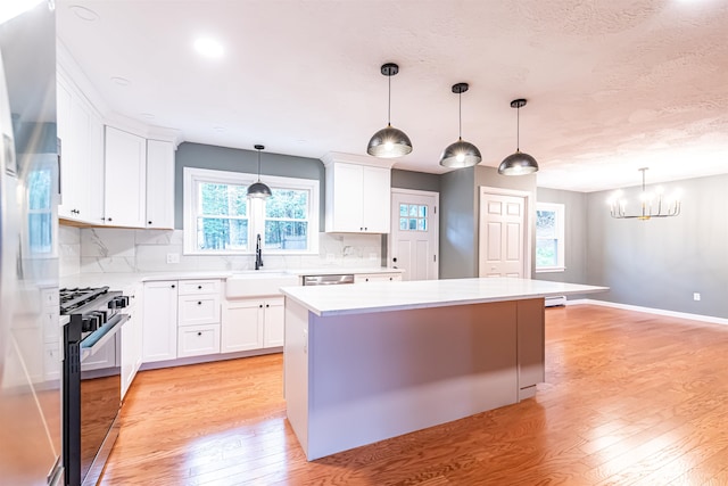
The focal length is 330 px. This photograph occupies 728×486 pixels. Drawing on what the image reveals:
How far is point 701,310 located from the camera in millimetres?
5527

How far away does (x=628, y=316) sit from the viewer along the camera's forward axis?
5.75 metres

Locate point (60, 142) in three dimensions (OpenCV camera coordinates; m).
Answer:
(-1.96, -0.65, 2.16)

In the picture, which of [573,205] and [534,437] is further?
[573,205]

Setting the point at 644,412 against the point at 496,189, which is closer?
the point at 644,412

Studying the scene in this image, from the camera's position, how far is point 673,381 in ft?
9.89

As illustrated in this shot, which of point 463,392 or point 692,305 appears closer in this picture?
point 463,392

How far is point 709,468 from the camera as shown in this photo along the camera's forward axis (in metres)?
1.85

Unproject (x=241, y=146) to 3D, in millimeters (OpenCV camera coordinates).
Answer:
(-1488, -1177, 4066)

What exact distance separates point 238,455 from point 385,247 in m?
3.49

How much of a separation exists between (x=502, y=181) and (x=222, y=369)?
15.0ft

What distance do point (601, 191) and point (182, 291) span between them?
783cm

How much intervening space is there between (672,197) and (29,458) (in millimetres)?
8088

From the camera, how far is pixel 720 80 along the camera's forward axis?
2432 millimetres

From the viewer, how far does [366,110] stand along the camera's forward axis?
3.01 m

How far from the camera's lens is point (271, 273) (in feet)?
12.8

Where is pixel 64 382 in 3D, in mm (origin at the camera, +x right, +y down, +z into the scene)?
(-1267, 591, 1412)

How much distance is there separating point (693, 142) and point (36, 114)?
5.54 m

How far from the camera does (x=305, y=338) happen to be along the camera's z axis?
1.92 meters

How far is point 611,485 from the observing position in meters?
1.71

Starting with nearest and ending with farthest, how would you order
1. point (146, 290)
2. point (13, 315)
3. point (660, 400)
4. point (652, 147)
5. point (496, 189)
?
point (13, 315) → point (660, 400) → point (146, 290) → point (652, 147) → point (496, 189)

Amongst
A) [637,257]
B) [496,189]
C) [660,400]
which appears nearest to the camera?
[660,400]

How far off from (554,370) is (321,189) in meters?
3.43
